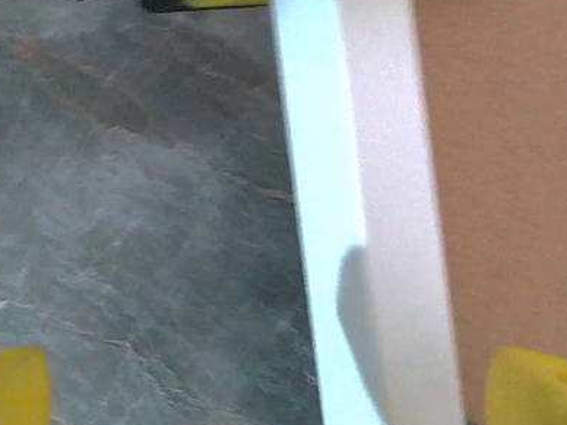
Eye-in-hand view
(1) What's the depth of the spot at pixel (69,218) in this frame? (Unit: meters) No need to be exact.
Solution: 0.22 m
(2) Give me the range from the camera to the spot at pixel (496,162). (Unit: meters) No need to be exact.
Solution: 0.13 m
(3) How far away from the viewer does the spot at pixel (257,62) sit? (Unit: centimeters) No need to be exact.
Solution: 23 cm
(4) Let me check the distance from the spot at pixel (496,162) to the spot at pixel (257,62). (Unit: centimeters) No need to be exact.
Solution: 13 cm
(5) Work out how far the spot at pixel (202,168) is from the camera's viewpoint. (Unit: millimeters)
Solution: 228 mm
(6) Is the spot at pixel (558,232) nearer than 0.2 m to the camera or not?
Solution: yes
